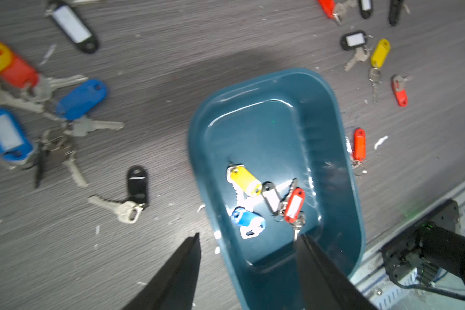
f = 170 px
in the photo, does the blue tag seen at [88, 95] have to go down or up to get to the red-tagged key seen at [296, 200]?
Down
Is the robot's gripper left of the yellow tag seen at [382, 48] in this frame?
Yes
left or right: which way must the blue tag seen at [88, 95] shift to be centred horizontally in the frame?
Right
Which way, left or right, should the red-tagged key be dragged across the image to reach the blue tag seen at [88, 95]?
Left
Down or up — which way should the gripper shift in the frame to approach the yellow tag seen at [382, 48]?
Up
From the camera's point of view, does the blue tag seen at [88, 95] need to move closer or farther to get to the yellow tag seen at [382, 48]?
Farther
